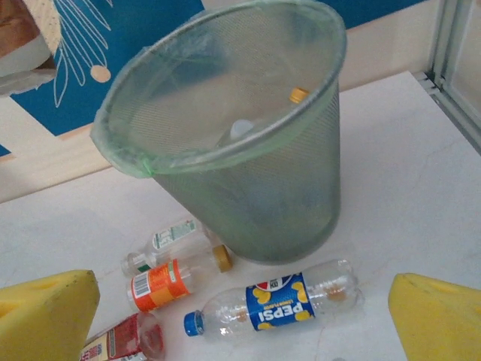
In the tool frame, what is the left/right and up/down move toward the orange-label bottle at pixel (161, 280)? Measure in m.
left 0.116 m and down 0.250 m
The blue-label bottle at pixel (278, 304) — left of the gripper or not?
no
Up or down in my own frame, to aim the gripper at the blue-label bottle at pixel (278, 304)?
down
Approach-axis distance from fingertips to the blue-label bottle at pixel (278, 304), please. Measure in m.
0.182 m
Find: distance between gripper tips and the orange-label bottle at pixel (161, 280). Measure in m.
0.371 m
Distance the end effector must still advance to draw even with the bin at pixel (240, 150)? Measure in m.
0.139 m
